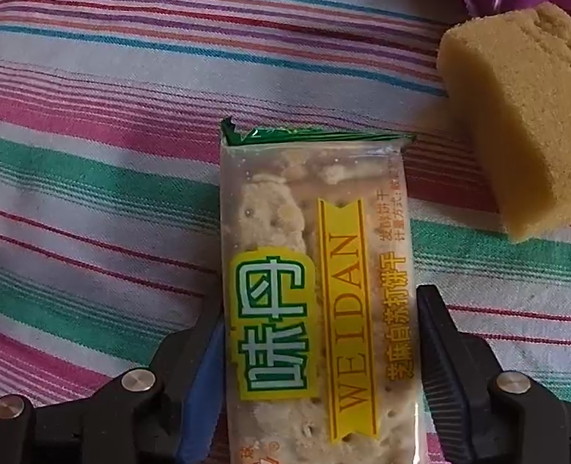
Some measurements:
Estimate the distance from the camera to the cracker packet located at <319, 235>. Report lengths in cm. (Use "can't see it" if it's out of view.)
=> 10.8 cm
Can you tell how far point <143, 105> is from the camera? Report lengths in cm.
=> 14.3 cm
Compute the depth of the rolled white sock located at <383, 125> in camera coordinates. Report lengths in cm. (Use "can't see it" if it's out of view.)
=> can't see it
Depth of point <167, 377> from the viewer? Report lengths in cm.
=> 8.6 cm
